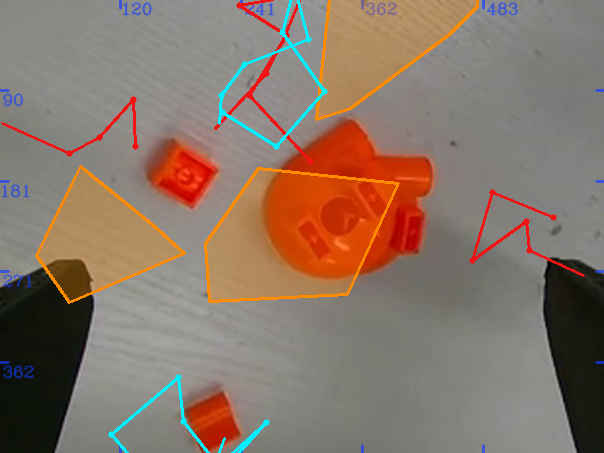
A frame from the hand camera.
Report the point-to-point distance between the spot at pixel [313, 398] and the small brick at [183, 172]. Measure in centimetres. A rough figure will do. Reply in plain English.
That's roughly 11 cm.
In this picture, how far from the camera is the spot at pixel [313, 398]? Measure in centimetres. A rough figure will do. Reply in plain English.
The spot at pixel [313, 398] sits about 30 cm away.
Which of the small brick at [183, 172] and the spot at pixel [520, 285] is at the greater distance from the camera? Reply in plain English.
I'd go with the spot at pixel [520, 285].
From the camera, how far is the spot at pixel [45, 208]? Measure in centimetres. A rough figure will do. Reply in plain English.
Close to 24 cm.
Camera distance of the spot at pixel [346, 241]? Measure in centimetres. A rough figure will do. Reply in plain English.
Its depth is about 26 cm.
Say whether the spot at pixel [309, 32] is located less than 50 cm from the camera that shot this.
yes
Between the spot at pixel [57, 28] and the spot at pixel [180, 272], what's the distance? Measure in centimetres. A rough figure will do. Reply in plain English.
It comes to 9 cm.
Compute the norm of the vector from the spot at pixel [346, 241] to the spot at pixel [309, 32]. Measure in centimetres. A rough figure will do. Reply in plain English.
About 7 cm apart.
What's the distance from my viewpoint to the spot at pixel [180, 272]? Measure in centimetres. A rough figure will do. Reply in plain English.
Estimated at 26 cm.
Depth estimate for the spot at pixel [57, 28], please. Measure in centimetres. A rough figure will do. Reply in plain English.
About 22 cm from the camera.
